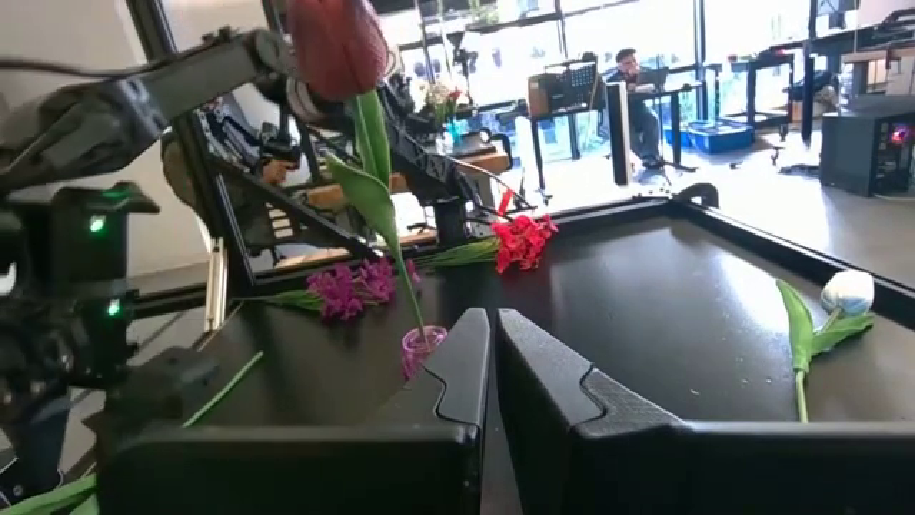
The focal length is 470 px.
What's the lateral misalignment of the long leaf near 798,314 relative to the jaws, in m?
0.280 m right
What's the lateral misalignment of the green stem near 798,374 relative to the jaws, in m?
0.256 m right
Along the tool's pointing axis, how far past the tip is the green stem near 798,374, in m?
~0.208 m
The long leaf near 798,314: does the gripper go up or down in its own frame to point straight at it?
down
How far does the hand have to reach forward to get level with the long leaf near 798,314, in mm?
~253 mm
